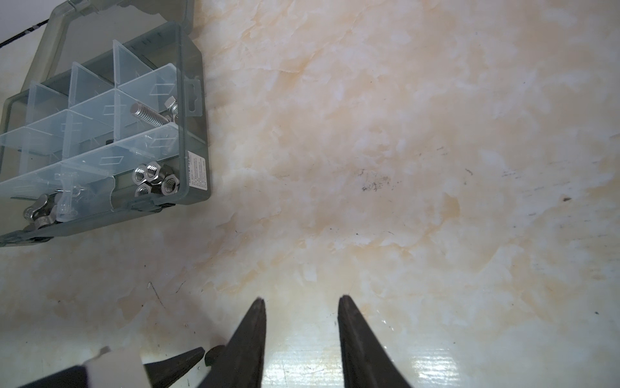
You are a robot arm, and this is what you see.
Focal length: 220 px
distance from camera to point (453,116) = 199 mm
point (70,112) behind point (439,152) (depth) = 56 mm
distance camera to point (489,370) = 161 mm
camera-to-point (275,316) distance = 207 mm
